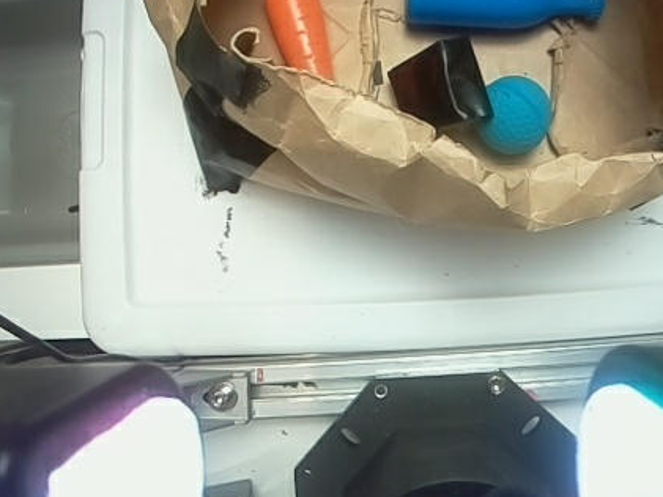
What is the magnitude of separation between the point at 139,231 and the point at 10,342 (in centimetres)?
11.7

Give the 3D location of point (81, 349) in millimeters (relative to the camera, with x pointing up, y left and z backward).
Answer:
(-61, 151, -323)

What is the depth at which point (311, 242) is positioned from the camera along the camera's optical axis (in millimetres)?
288

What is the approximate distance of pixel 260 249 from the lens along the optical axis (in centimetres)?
29.1

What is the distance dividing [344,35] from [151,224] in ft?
0.51

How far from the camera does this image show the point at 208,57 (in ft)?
0.63

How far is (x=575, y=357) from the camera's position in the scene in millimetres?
276

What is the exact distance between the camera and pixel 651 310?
0.27 m

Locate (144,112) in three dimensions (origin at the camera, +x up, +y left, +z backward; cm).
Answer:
(7.8, 10.8, -30.0)

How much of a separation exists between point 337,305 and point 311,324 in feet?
0.06

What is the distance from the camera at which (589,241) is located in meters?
0.27

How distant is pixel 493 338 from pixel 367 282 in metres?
0.07

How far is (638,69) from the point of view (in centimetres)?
27.5

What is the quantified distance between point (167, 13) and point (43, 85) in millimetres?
188

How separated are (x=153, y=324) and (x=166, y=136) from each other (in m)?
0.11

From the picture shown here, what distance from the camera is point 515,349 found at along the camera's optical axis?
28.1 centimetres

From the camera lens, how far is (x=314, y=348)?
0.944ft

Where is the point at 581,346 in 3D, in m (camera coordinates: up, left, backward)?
(-0.055, -0.136, -0.276)
